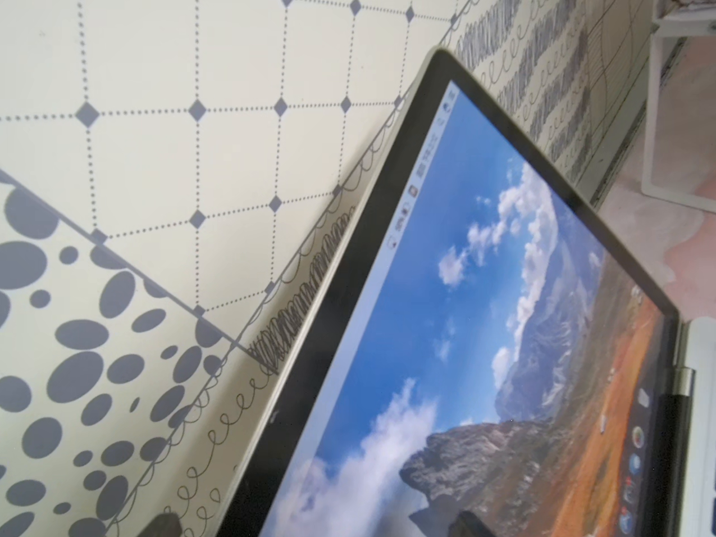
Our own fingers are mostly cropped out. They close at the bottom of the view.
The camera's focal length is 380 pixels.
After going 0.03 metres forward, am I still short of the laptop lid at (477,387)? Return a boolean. True
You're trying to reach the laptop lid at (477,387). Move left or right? Hmm, right.
